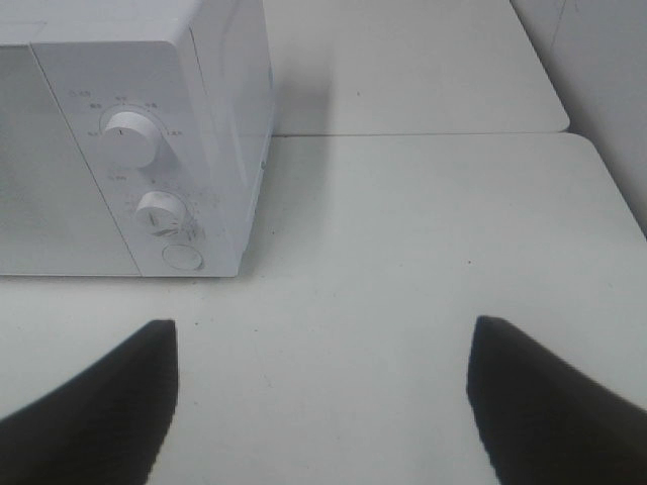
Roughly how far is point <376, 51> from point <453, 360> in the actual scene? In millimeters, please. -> About 548 millimeters.
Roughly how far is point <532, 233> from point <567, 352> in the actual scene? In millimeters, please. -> About 136 millimeters.
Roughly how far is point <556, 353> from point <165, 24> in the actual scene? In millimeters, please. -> About 390 millimeters.
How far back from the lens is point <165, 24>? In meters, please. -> About 0.324 meters.
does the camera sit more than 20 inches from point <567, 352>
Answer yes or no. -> No.
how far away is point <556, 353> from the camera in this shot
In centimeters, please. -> About 42.4 centimeters.
